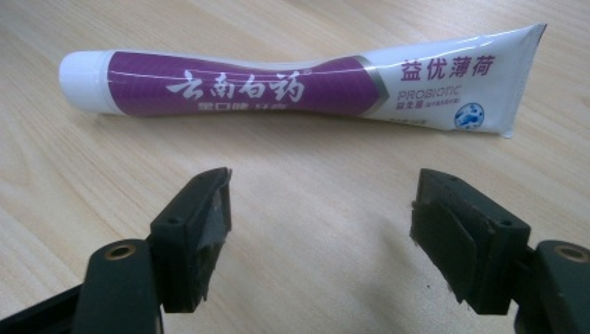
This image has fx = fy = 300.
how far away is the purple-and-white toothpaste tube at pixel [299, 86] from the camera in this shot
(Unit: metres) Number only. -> 0.116
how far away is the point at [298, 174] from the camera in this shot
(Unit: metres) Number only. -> 0.132
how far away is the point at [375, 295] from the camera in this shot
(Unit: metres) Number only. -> 0.111
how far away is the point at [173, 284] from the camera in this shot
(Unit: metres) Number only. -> 0.066
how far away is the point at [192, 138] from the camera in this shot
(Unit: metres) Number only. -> 0.142
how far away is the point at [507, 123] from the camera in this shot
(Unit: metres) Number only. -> 0.133
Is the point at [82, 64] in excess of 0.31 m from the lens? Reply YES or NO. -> NO.
